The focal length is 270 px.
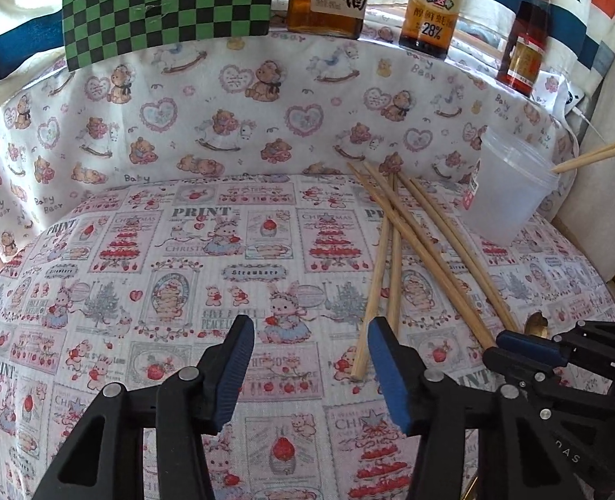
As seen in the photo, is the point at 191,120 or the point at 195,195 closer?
the point at 191,120

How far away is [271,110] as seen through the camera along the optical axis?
21.7 centimetres

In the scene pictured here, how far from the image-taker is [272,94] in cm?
20.7

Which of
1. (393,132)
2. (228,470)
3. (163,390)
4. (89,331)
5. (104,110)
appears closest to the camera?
(163,390)

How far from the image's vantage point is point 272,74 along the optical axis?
0.195 meters

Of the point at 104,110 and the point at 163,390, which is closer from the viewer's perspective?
the point at 163,390

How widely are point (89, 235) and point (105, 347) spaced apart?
0.399ft

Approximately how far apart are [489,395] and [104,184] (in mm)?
345

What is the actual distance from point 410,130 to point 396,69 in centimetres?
7.4

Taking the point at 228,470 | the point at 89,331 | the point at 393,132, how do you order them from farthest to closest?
the point at 393,132 → the point at 89,331 → the point at 228,470

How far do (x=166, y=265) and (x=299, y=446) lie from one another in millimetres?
151

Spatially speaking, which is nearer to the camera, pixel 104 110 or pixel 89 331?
pixel 89 331

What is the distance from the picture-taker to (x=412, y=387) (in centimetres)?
7.1

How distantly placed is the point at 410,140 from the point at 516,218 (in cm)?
14.4

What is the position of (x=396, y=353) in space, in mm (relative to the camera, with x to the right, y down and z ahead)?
(32, 37, 88)

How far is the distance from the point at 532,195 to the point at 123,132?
1.277ft

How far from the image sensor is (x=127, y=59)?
0.484ft

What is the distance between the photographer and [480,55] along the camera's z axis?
29.1cm

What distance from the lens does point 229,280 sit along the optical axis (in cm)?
18.1

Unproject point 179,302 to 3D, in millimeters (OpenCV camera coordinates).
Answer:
(-84, 35, 163)

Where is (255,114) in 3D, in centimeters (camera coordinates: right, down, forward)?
(-4.6, -12.0, 21.8)

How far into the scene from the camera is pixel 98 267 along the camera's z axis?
0.171 m

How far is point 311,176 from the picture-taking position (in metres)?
0.281
